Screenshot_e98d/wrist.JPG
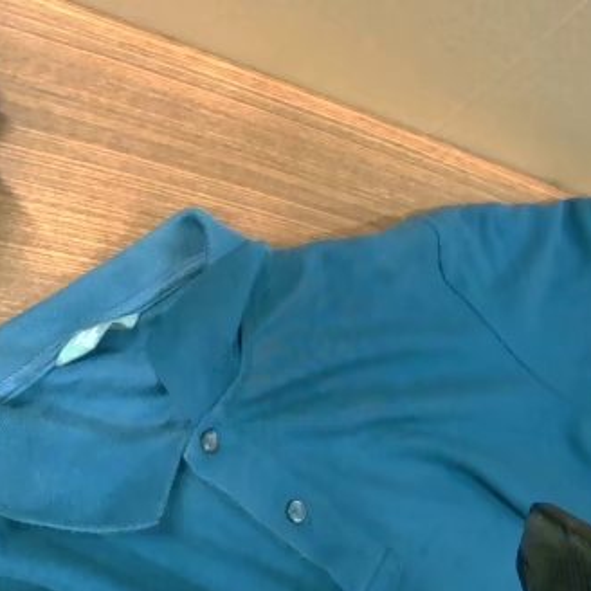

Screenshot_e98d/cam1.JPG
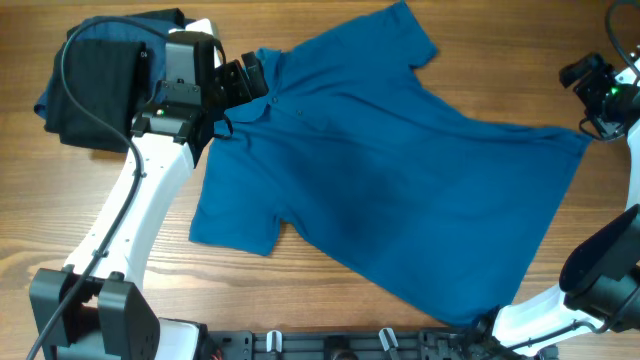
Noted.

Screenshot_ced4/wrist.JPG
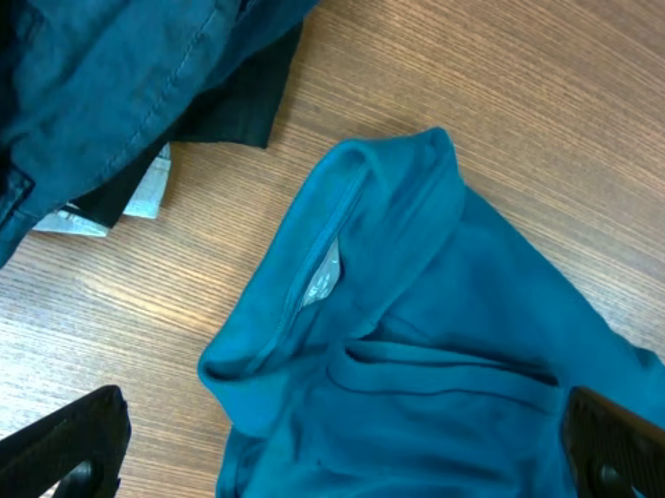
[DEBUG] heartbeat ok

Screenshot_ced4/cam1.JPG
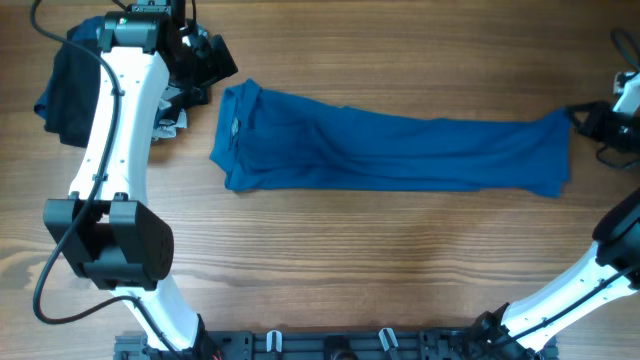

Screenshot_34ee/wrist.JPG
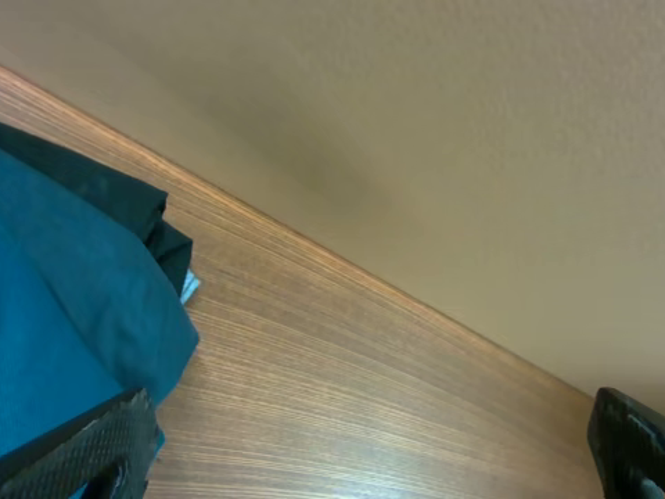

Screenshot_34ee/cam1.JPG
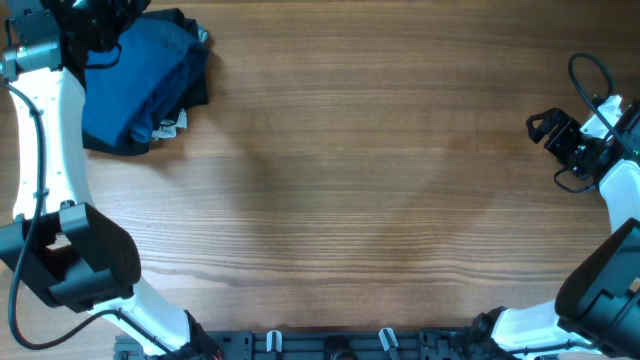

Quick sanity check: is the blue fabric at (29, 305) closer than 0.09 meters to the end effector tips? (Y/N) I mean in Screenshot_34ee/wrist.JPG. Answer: N
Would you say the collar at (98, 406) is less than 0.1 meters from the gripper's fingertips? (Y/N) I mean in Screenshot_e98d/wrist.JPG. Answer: N
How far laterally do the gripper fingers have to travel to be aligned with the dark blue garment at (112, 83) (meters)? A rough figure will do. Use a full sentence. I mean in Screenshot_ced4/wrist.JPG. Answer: The off-center distance of the dark blue garment at (112, 83) from the gripper centerline is 0.09 meters left.
